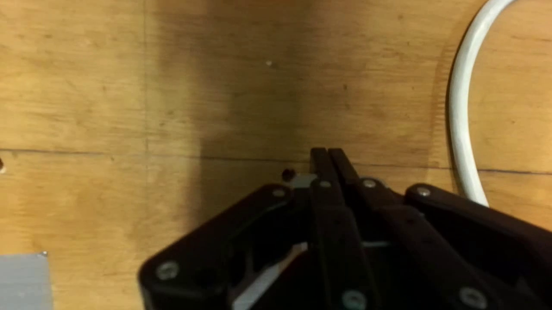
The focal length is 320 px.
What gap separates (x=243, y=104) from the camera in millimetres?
179

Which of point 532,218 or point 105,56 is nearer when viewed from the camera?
point 105,56

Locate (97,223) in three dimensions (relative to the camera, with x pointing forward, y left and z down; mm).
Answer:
(183, 104, 38)

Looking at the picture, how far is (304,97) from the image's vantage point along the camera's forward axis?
0.181 metres

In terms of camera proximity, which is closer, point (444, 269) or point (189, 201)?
point (444, 269)

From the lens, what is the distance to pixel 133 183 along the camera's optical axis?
181 millimetres

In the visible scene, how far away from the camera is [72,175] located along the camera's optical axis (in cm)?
17.8

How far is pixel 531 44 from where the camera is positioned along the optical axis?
0.608 feet

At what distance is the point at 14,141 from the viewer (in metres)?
0.172

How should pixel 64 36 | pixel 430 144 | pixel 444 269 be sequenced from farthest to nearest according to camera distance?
1. pixel 430 144
2. pixel 64 36
3. pixel 444 269

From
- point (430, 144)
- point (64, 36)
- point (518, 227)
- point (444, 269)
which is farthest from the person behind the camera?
point (430, 144)

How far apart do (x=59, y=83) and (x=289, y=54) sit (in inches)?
4.90

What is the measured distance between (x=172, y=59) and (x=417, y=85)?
140mm

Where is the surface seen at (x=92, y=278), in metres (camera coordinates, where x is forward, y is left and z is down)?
(0.188, 0.110, 0.072)

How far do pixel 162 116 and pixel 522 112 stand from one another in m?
0.213

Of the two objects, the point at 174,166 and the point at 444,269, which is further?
the point at 174,166

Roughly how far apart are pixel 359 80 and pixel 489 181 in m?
0.105

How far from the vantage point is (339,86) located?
0.182 metres

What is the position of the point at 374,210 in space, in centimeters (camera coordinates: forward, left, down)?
(10.9, -3.3, 1.8)

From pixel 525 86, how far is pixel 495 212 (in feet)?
0.409

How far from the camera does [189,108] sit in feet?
0.580

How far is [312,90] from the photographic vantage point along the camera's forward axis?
7.11 inches
